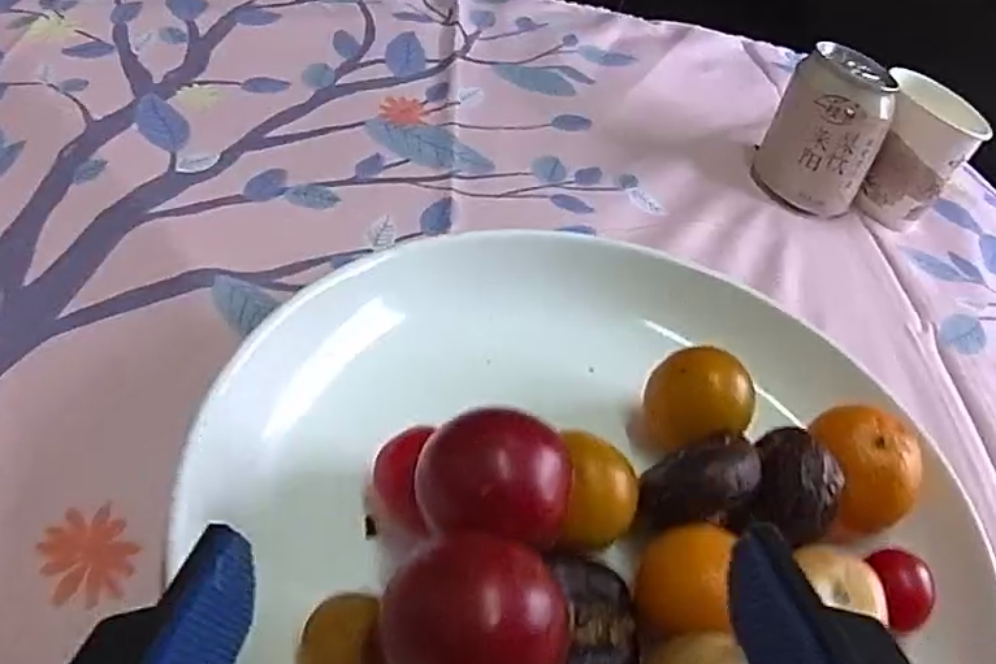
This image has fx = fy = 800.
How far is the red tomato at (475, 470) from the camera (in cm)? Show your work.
Physical span ≈ 3.6 cm
Edges: (419, 460), (570, 487)
Apparent span = √((570 − 419)² + (487 − 460)²) = 153 px
Depth = focal length × physical span ÷ apparent span = 800 × 3.6 ÷ 153 = 18.8 cm
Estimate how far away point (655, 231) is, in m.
0.385
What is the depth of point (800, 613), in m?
0.094
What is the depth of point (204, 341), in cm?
26.5
